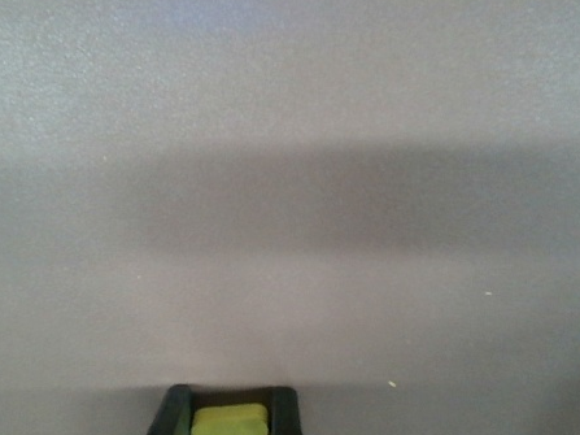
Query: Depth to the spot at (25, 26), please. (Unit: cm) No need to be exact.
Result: 14 centimeters.
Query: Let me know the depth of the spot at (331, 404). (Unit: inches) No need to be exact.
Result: 6 inches.
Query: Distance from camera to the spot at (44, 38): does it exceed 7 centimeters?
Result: Yes.
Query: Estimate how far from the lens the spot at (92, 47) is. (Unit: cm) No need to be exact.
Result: 14 centimeters.
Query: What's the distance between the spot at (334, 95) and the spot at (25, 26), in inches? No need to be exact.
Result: 3 inches.
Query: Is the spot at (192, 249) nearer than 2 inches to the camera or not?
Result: No.
